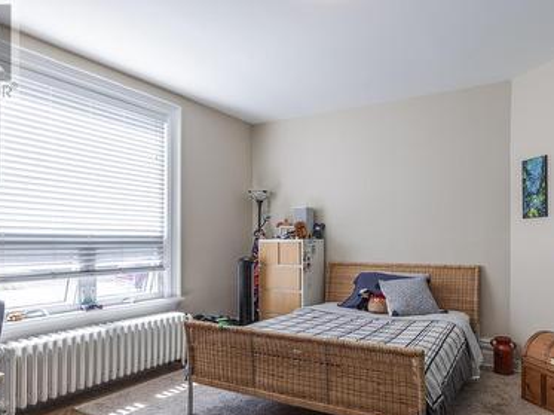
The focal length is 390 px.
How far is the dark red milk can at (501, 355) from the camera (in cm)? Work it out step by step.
Endpoints: (503, 335), (503, 374)
True size: about 36.4 cm
Apparent size = 374 - 335 = 39 px
Depth = focal length * true size / apparent size = 390 * 36.4 / 39 = 364.0 cm
